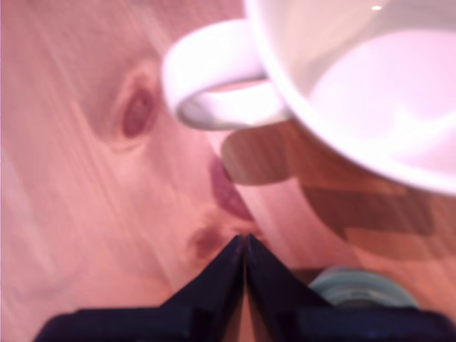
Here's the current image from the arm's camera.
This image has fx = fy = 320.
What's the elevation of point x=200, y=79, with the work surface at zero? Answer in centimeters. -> around 6.6 cm
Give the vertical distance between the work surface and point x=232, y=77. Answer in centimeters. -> around 6.7 cm
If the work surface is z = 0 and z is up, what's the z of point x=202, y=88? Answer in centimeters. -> around 6.5 cm
